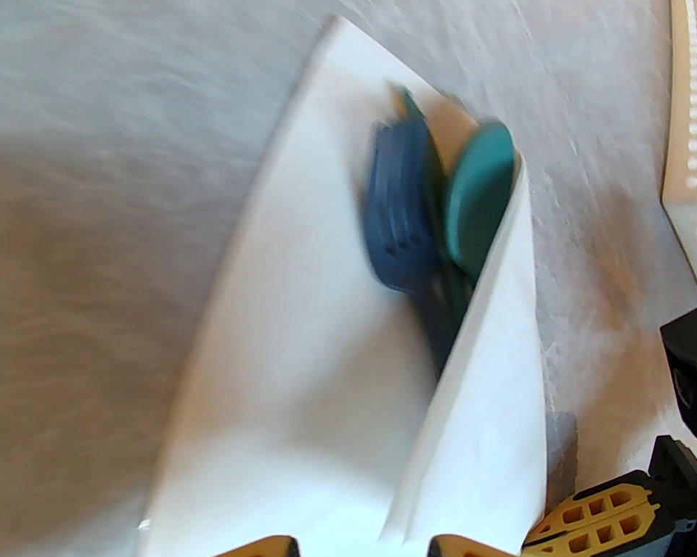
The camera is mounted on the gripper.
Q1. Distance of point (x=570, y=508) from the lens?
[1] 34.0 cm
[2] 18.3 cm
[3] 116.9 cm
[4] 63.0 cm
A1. [2]

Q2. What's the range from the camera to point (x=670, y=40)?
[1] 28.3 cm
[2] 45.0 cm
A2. [1]

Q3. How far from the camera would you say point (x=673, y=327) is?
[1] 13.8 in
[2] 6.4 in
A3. [2]

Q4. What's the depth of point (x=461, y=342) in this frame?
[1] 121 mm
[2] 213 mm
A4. [1]

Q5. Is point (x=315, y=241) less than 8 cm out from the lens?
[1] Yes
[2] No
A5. [2]

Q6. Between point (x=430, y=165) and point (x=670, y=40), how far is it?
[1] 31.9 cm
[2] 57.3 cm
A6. [1]

